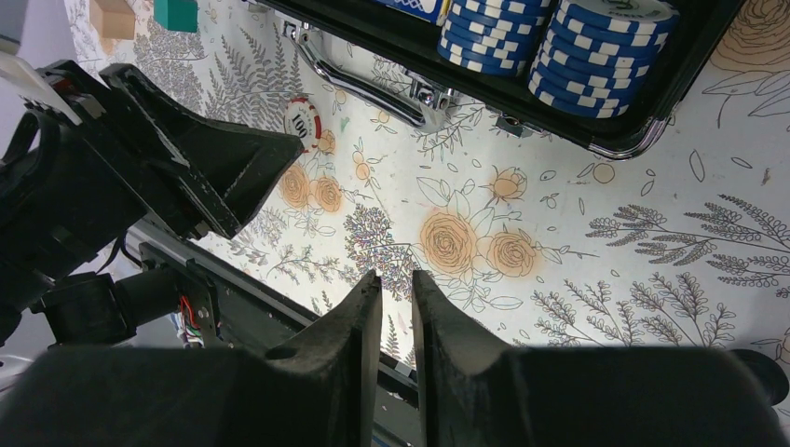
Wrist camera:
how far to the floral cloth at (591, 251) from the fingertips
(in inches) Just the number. 4.2
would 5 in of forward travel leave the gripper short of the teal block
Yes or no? yes
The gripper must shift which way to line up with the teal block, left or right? left
